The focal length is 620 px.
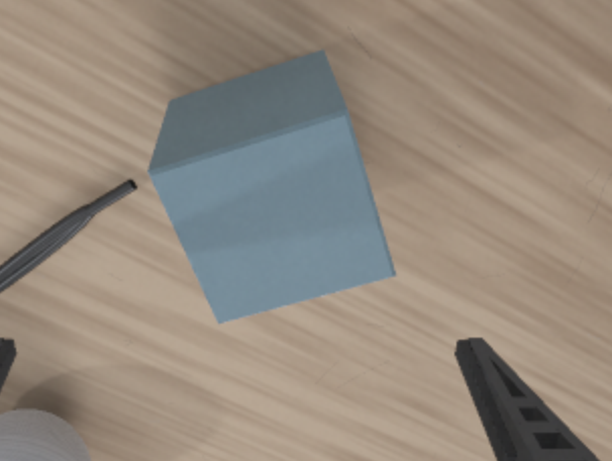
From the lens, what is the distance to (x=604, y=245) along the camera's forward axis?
9.20 inches

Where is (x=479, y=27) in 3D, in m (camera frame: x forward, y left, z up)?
(0.185, -0.052, 0.061)

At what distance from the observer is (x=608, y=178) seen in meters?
0.22

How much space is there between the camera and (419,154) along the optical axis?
0.679 ft

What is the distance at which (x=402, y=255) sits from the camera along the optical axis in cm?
22.9

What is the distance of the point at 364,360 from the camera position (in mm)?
255

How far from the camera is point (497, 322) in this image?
249mm

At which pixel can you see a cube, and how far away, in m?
[269,189], 0.151 m

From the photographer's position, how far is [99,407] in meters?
0.26

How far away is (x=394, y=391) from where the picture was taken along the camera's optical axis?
0.27 metres
